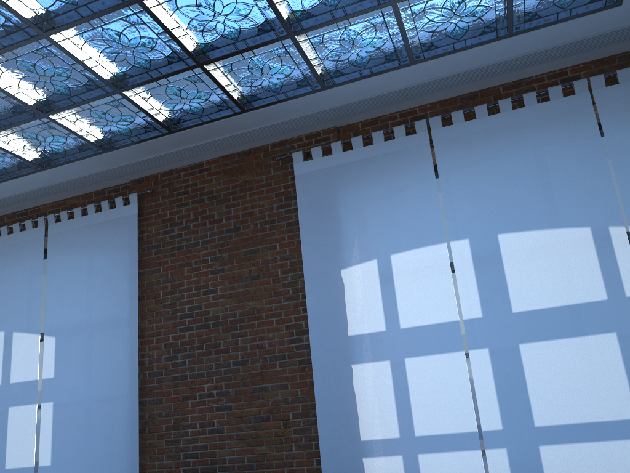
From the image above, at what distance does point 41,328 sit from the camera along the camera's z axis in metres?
6.65

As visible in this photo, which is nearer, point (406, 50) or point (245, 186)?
point (406, 50)

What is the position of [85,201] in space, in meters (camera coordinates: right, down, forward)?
(-2.64, -0.66, 6.27)

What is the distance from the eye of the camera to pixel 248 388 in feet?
16.5

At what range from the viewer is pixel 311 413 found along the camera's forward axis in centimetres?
478

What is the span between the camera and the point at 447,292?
14.9 feet

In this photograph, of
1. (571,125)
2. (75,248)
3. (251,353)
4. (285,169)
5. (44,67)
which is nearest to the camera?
(44,67)

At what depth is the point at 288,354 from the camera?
16.3ft

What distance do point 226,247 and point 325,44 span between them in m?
2.22

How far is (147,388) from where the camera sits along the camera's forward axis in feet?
17.7

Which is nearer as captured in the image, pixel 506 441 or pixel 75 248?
pixel 506 441

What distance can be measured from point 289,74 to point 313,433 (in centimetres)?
305

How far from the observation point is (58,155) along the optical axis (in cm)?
543

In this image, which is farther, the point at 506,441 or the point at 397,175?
the point at 397,175

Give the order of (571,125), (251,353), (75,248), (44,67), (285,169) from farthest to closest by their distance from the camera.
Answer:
(75,248), (285,169), (251,353), (571,125), (44,67)

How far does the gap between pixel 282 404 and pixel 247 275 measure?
1275 mm

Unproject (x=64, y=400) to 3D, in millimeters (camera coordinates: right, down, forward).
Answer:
(-2580, 1457, 5610)

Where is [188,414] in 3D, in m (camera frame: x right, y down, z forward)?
(-1.20, 1.48, 5.18)

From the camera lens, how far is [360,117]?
525cm

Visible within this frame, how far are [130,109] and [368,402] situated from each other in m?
3.25

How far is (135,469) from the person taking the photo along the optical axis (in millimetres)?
5152

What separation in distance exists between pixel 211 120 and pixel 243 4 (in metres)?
1.51

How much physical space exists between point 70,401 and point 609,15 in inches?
234
